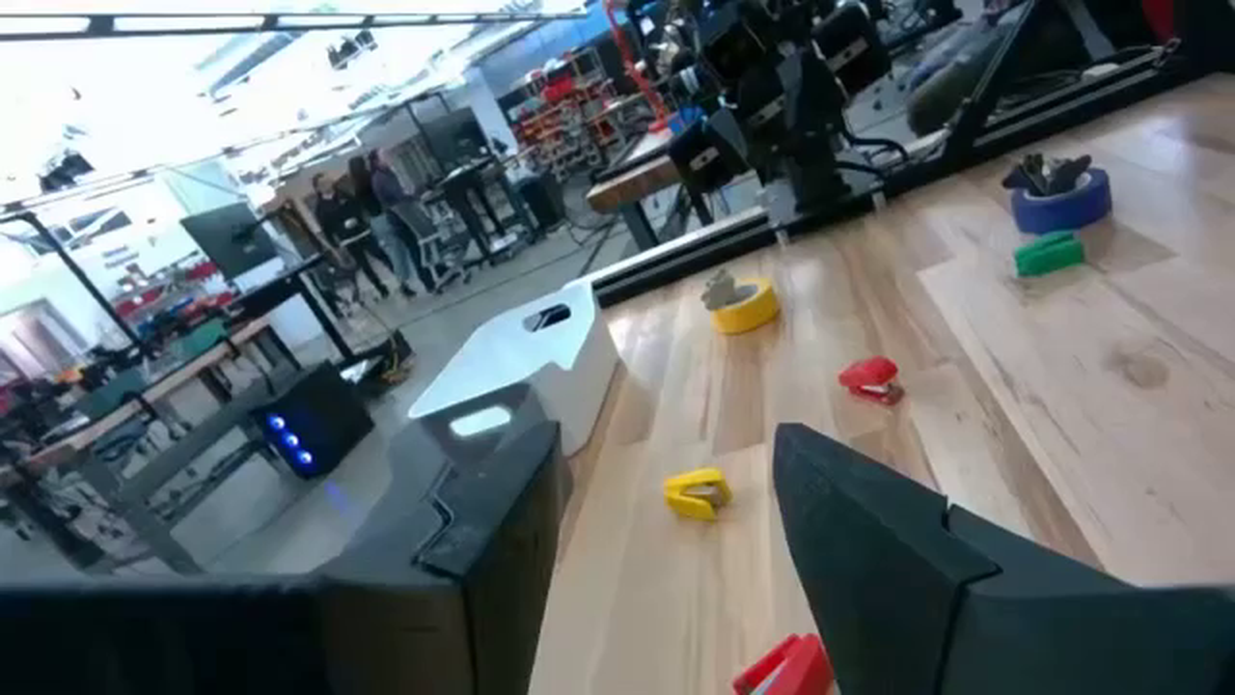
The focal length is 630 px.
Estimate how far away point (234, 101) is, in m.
4.418
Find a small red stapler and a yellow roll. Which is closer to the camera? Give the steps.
Small red stapler: at (869, 375), depth ≈ 40.0 cm
Yellow roll: at (740, 317), depth ≈ 56.5 cm
Comparison: 40.0 < 56.5
Closer to the camera: small red stapler
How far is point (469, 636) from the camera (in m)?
0.058
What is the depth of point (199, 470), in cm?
345.6
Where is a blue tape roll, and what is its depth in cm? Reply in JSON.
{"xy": [1066, 211], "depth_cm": 46.2}
